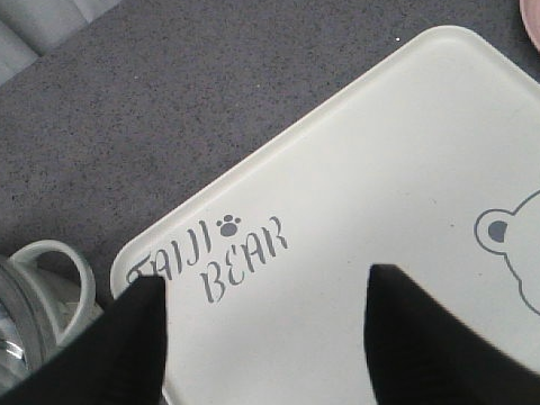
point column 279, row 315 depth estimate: 0.44 meters.
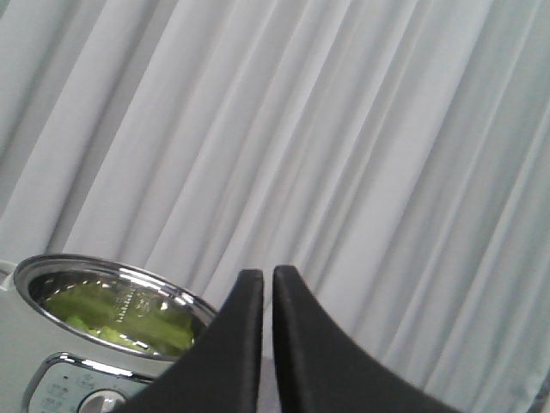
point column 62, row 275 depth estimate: 0.49 meters.
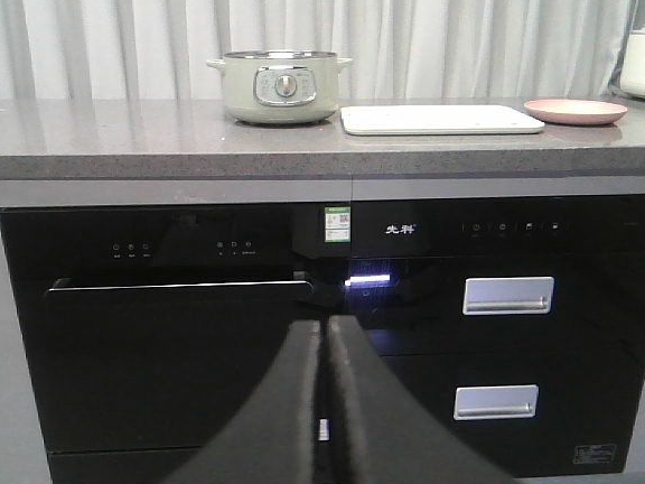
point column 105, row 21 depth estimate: 1.41 meters.
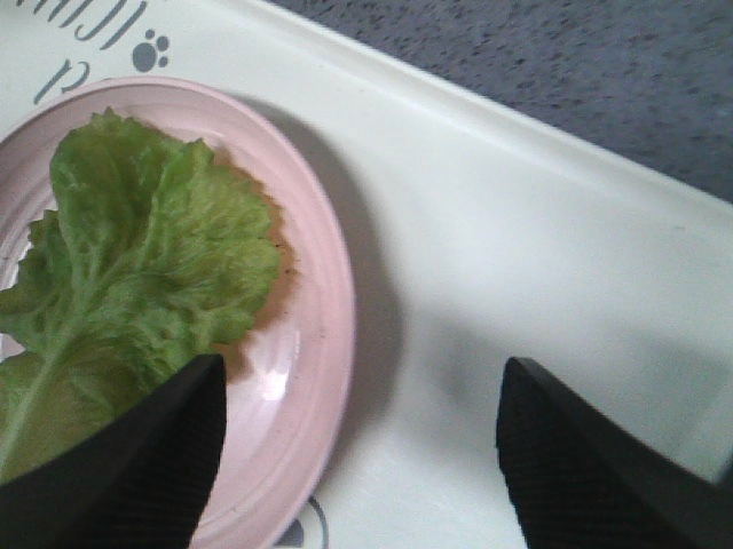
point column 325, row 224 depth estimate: 0.22 meters.
